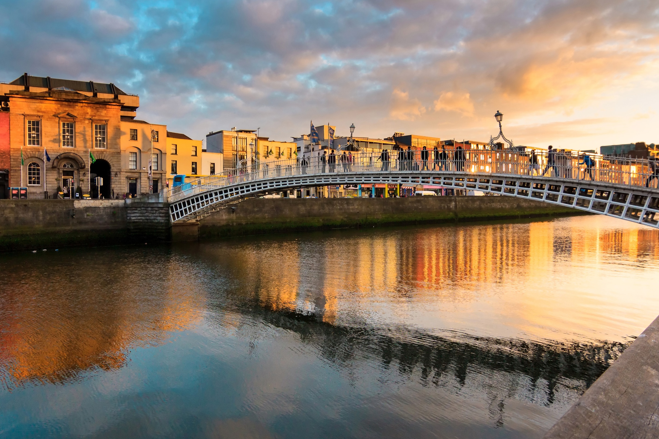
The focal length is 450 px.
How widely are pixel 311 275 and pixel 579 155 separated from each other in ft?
31.2

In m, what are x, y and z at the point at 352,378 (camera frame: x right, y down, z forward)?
(0.38, 2.71, 7.69)

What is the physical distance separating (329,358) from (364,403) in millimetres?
1855

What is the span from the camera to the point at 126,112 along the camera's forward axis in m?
33.8

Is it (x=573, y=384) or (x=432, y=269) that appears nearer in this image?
(x=573, y=384)

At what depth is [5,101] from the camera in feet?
96.8

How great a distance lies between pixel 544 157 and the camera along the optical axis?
1390 centimetres

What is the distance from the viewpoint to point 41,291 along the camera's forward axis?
13.8m

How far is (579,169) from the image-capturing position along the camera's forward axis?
1260 centimetres

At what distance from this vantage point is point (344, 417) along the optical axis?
6.48m

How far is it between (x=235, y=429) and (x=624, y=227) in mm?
37595

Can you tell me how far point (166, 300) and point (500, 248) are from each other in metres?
17.8

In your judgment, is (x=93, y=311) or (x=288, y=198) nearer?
(x=93, y=311)

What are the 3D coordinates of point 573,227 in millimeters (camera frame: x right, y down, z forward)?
(19046, 660, 35308)

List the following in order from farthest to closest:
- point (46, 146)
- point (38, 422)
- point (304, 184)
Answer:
point (46, 146)
point (304, 184)
point (38, 422)

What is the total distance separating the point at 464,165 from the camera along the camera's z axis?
16.0 meters

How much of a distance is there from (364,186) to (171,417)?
48.9 m

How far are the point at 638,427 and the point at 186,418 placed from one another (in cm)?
556

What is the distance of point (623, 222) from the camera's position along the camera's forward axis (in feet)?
133

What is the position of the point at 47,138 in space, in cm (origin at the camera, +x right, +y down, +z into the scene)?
(-1744, -502, 2776)

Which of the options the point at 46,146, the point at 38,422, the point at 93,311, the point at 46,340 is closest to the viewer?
the point at 38,422

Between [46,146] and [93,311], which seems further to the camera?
[46,146]

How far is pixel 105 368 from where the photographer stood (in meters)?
8.13
